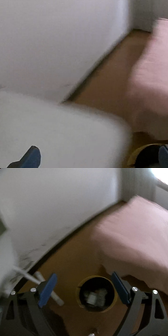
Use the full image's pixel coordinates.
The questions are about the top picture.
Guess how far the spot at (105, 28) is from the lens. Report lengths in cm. Roughly 151.7 centimeters from the viewpoint.
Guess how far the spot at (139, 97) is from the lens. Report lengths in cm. Roughly 65.4 centimeters from the viewpoint.
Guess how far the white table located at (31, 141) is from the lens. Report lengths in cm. Roughly 22.9 centimeters from the viewpoint.
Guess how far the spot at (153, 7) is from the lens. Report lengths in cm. Roughly 219.5 centimeters from the viewpoint.
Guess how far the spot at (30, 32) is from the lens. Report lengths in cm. Roughly 70.9 centimeters from the viewpoint.
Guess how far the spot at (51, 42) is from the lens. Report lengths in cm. Roughly 87.1 centimeters from the viewpoint.
